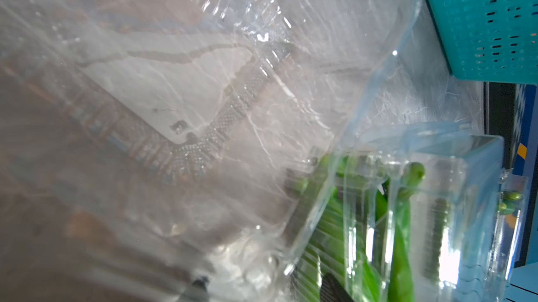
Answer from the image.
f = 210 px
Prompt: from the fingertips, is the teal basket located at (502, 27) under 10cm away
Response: No.

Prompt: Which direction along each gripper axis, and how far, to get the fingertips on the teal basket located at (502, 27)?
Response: 22.1cm to the right, 11.1cm up, 16.7cm forward.

